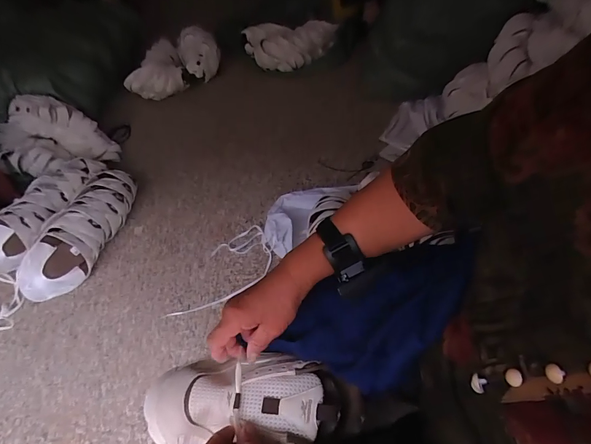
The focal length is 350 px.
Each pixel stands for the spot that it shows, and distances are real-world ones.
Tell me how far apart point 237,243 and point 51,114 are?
2.966 ft

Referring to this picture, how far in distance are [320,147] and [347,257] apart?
1194 millimetres

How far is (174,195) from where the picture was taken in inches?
47.01

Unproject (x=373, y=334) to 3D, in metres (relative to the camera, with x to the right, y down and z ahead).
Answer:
(0.086, 0.125, 0.386)

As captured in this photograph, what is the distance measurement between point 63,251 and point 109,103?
79.5 centimetres

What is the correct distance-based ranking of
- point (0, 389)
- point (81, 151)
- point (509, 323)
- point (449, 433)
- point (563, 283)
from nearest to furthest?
point (563, 283) → point (509, 323) → point (449, 433) → point (0, 389) → point (81, 151)

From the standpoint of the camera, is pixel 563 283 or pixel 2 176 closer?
pixel 563 283

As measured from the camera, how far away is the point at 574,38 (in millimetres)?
690

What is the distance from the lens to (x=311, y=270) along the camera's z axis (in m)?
0.382

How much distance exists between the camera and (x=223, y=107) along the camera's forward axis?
1.528 m

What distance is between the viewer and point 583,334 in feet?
0.665

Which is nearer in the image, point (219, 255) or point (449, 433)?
point (449, 433)

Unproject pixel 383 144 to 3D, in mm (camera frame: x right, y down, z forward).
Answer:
(291, -254, 1145)

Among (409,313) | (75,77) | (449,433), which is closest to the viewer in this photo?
(449,433)

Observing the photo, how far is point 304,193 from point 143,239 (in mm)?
539

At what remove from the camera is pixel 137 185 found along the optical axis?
1216 millimetres

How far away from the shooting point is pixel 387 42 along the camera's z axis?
3.431 feet

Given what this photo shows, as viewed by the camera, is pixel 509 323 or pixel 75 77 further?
pixel 75 77

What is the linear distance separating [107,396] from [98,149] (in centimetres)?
94.0

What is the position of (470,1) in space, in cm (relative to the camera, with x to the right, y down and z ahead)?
(39.2, -49.2, 77.6)

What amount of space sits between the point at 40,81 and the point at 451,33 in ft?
4.988

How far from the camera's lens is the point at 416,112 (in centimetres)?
113.3

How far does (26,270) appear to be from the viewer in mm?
1015
